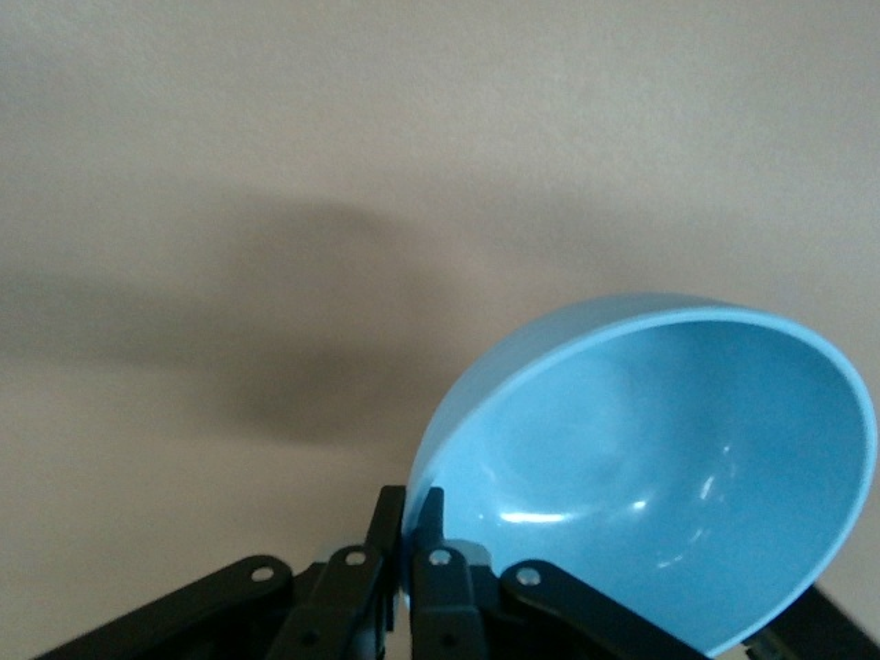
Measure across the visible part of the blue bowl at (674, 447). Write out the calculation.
Actual span ≈ 12.1 cm
Edges: (462, 376), (852, 527)
Span in the image = √((852 - 462)² + (527 - 376)²) = 418 px
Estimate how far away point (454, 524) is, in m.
0.177
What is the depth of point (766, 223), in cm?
32.3
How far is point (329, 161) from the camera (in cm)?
25.2
